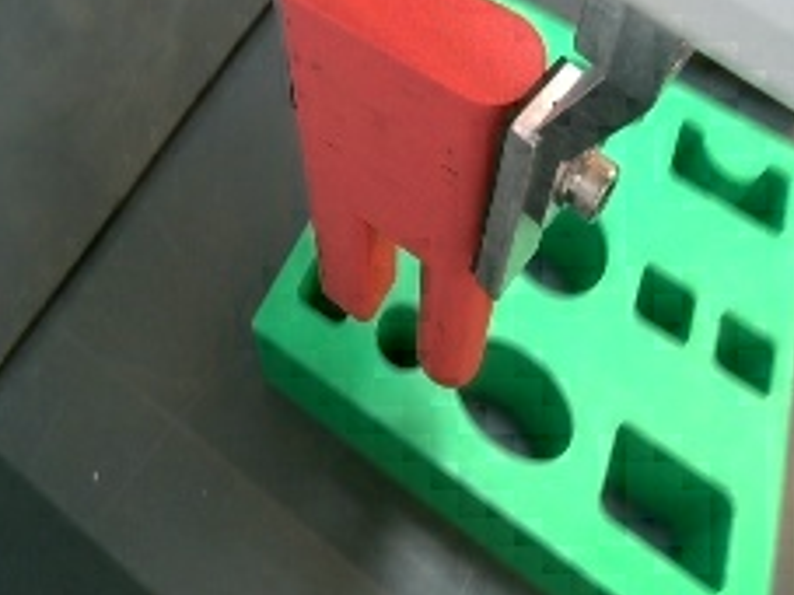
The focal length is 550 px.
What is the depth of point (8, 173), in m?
0.287
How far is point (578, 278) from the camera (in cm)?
31.1
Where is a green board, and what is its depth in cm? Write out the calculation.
Location: (617, 442)
Opposite edges: (473, 538), (779, 138)
Size in the image = sqrt((779 - 473)^2 + (538 - 138)^2) = 504 px
Physical size: about 24.8 cm
Depth = focal length * physical size / size in the image = 550 * 24.8 / 504 = 27.1 cm
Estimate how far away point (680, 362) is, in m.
0.255
